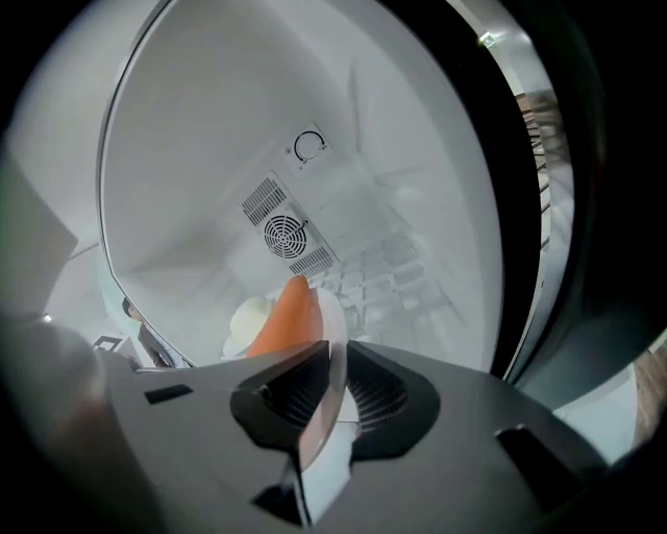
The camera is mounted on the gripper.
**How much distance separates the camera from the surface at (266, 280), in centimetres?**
32.7

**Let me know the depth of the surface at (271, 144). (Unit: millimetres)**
190

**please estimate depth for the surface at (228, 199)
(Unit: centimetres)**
24.3

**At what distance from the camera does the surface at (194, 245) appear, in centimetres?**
25.8

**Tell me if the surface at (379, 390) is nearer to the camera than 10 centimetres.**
yes

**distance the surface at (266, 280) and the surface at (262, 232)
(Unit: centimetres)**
11.1

